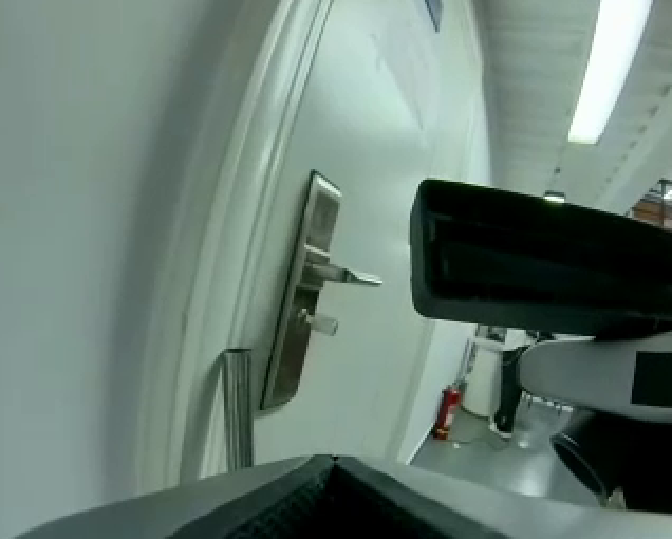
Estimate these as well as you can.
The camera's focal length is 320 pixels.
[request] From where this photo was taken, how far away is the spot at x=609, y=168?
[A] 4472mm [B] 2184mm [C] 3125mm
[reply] B
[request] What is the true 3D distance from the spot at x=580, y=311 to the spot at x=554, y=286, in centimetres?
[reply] 1.3cm
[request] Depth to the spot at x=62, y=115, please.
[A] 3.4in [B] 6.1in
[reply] B
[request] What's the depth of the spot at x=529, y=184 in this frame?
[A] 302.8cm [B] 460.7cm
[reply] A
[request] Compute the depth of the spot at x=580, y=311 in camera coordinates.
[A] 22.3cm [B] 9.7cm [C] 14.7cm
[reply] B
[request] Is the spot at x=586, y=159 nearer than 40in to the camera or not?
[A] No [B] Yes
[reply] A
